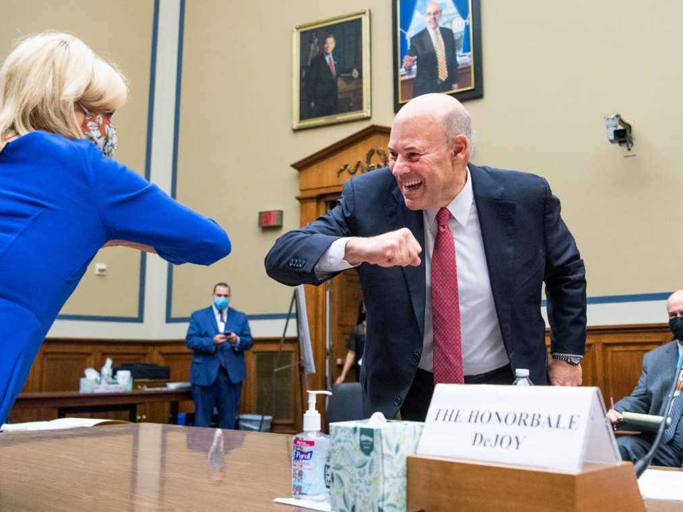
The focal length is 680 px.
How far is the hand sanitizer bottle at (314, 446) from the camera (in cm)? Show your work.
Edges: (312, 390), (309, 500)
Physical size ≈ 17.3 cm
Apparent size = √((312 − 309)² + (500 − 390)²) = 110 px
Depth = focal length × physical size / apparent size = 680 × 17.3 / 110 = 106.9 cm
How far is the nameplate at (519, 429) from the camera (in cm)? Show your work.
Edges: (419, 439), (617, 444)
Physical size ≈ 23.2 cm
Apparent size = √((617 − 419)² + (444 − 439)²) = 198 px
Depth = focal length × physical size / apparent size = 680 × 23.2 / 198 = 79.7 cm
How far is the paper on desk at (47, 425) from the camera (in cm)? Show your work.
Edges: (0, 430), (108, 420)
Physical size ≈ 37.0 cm
Apparent size = √((108 − 0)² + (430 − 420)²) = 108 px
Depth = focal length × physical size / apparent size = 680 × 37.0 / 108 = 233.0 cm
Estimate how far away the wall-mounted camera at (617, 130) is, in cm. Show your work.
Edges: (605, 116), (630, 151)
Physical size ≈ 35.3 cm
Apparent size = √((630 − 605)² + (151 − 116)²) = 43 px
Depth = focal length × physical size / apparent size = 680 × 35.3 / 43 = 558.2 cm
